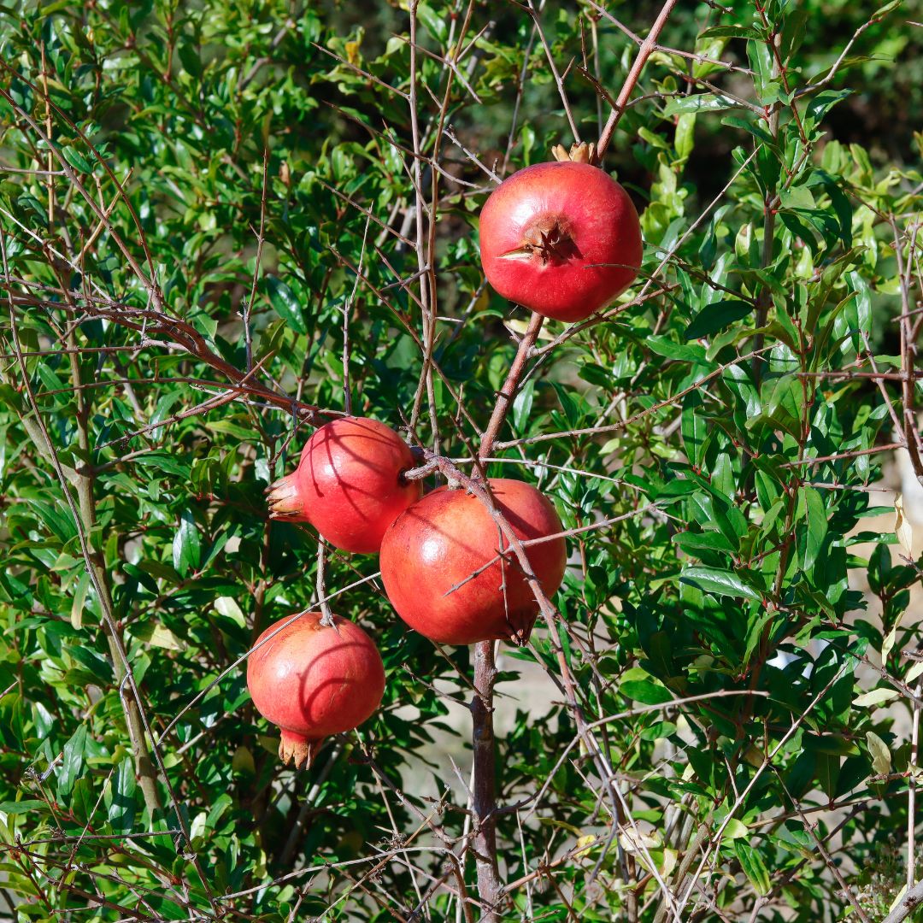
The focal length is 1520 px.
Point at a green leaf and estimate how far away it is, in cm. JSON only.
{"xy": [698, 104], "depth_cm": 87.3}
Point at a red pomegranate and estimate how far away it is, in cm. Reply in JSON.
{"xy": [463, 565], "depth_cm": 73.1}
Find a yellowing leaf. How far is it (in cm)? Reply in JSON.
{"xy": [902, 527], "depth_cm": 85.9}
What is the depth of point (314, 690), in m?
0.810
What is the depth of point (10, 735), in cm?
105.7
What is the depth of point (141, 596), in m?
1.067
